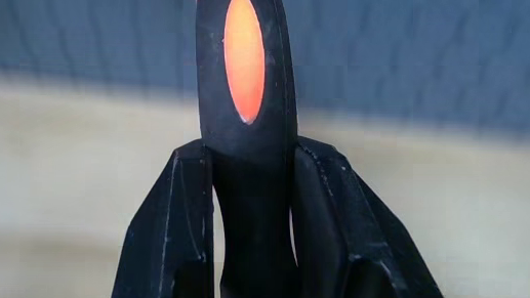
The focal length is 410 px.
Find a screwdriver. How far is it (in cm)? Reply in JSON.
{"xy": [244, 104], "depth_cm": 9.0}
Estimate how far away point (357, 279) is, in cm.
6.5
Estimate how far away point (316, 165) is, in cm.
8.1
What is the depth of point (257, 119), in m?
0.090
